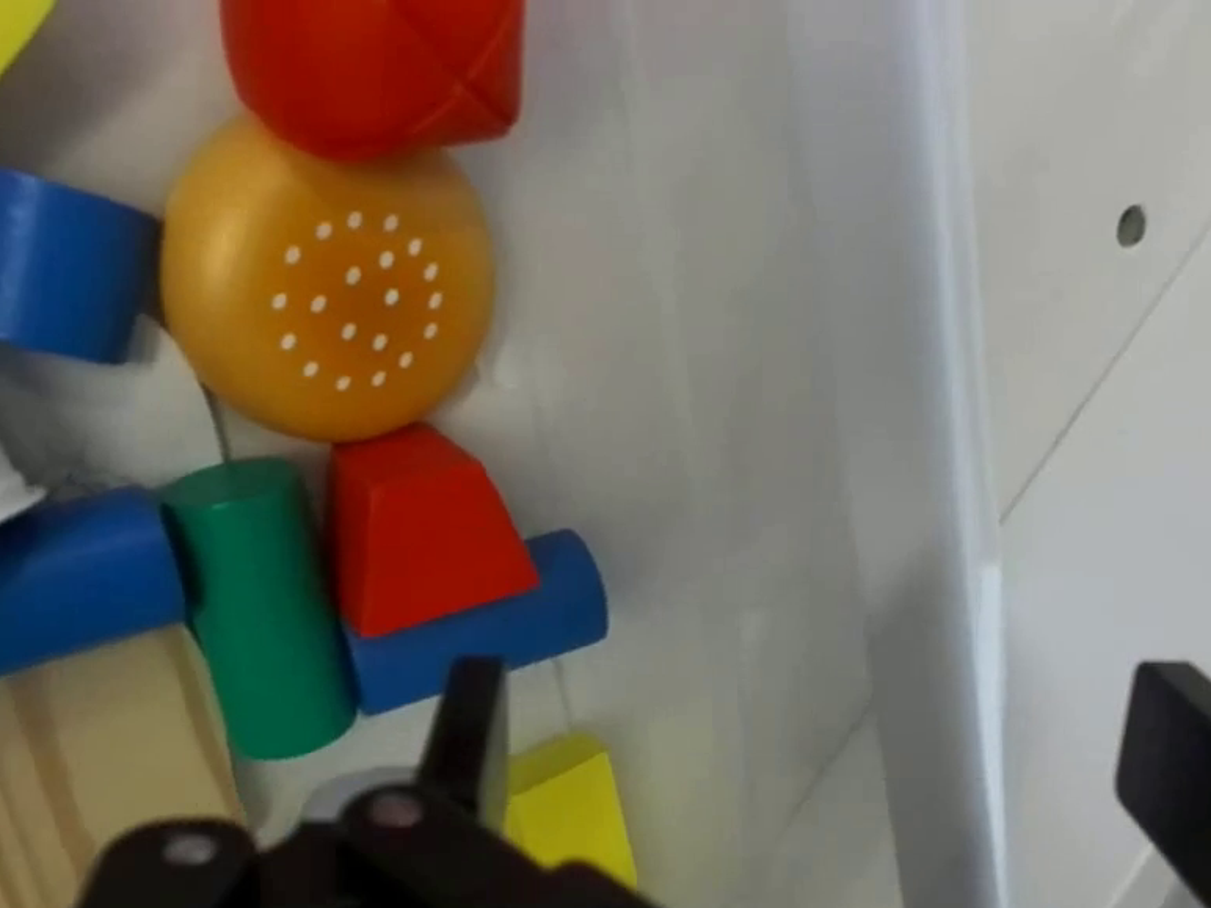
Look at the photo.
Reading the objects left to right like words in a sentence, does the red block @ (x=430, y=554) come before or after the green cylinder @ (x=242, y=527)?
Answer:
After
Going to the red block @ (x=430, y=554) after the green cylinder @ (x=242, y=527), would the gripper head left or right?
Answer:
Right
